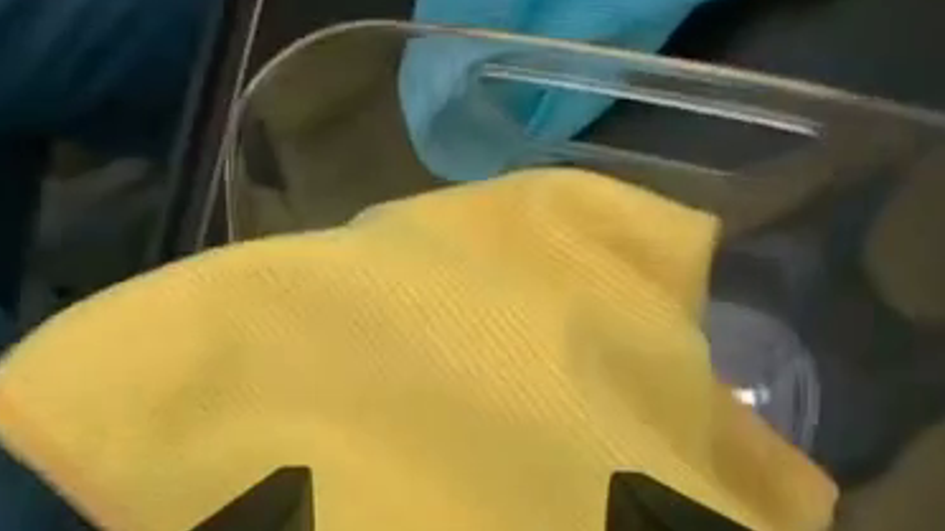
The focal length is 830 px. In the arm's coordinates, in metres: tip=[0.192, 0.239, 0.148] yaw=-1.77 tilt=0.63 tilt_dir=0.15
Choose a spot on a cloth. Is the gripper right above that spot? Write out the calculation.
Cloth: at (519, 395)
Going straight down, the gripper lands at: (516, 514)
Error right in the picture ~ 0.002 m
Error up in the picture ~ 0.023 m
Picture right, in the arm's axes = (cos(yaw), sin(yaw)) = (cos(-1.77), sin(-1.77)) = (-0.198, -0.980)
Picture up, in the arm's axes = (-sin(yaw), cos(yaw)) = (0.980, -0.198)
Move = error right * picture right + error up * picture up = 0.002 * (-0.198, -0.980) + 0.023 * (0.980, -0.198) = (0.022, -0.007) m
New position = tip + move = (0.192, 0.239) + (0.022, -0.007) = (0.214, 0.232) m
Distance to move = sqrt(0.022**2 + (-0.007)**2) = 0.023 m
Lined up (within 0.02 m)? 0.023 >= 0.02, so no
